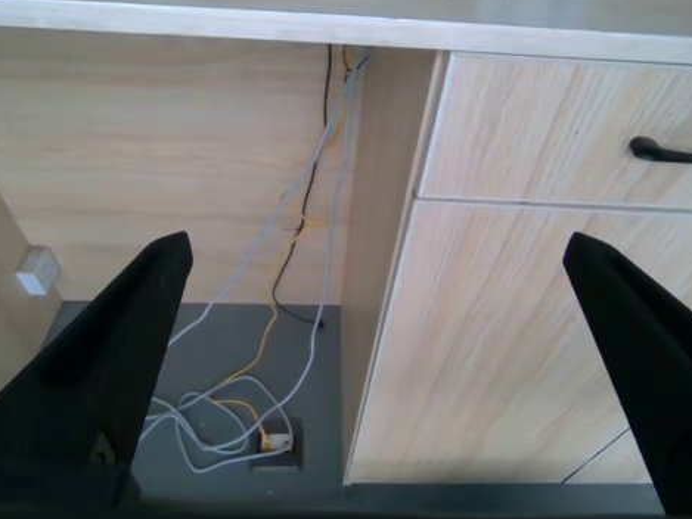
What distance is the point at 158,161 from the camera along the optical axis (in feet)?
3.307

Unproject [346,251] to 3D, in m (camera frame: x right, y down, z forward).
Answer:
(0.004, -0.017, 1.192)

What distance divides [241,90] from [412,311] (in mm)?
587

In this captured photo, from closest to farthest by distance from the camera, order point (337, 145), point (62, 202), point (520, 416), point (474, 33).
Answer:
1. point (474, 33)
2. point (520, 416)
3. point (337, 145)
4. point (62, 202)

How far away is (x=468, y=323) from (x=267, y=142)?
61.0cm

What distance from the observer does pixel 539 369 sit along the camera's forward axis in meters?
0.601

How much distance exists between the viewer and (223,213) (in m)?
1.110

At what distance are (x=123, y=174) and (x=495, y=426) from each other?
85.9cm

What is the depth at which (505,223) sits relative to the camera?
0.403 meters

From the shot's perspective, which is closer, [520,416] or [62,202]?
[520,416]

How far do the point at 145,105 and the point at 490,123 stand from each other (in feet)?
2.536

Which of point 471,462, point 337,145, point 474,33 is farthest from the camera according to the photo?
point 337,145

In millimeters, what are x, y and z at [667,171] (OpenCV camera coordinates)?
(237, -64, 364)

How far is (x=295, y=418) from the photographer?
3.800 ft

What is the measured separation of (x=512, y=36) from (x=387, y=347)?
1.190ft

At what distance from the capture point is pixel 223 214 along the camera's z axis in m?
1.114

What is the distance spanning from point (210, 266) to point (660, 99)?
1.078 meters

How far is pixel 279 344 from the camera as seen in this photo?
50.06 inches

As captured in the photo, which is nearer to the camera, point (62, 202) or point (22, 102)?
point (22, 102)

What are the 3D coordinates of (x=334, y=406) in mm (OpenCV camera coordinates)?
(-24, 352, 1179)

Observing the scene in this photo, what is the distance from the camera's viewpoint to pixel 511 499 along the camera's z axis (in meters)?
0.991

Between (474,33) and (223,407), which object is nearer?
(474,33)

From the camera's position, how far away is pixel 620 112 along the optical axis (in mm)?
325
